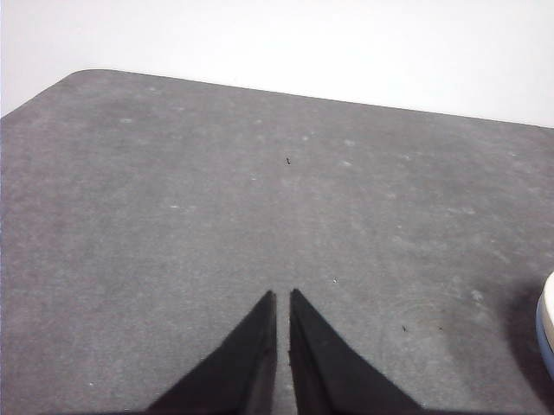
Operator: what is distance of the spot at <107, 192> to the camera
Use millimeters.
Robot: roughly 371 millimeters
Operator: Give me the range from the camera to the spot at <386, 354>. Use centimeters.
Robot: roughly 25.9 centimeters
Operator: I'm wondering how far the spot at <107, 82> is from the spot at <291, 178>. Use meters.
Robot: roughly 0.383 meters
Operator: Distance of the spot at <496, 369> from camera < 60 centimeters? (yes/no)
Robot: yes
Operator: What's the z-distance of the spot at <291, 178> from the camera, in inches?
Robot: roughly 17.6 inches
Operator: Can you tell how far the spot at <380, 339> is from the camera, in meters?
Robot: roughly 0.269 meters
